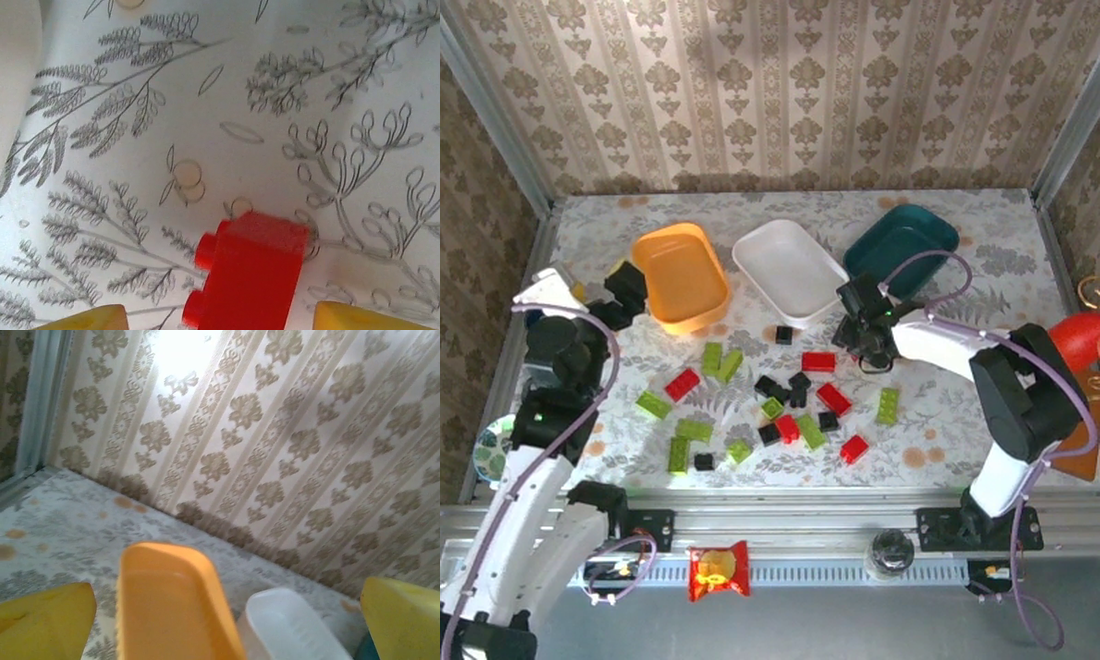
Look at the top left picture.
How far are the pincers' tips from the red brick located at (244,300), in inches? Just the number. 0.7
